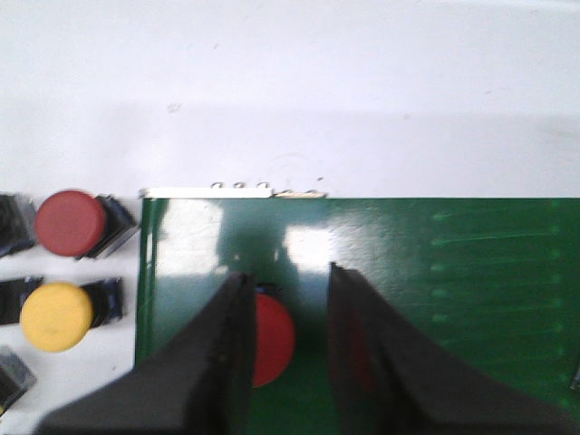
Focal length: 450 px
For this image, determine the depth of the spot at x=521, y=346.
26.7 centimeters
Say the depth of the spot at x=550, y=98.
35.5 centimeters
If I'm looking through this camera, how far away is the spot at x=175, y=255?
25.5 centimeters
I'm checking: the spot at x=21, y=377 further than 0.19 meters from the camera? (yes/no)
yes
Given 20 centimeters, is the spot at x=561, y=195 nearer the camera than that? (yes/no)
no
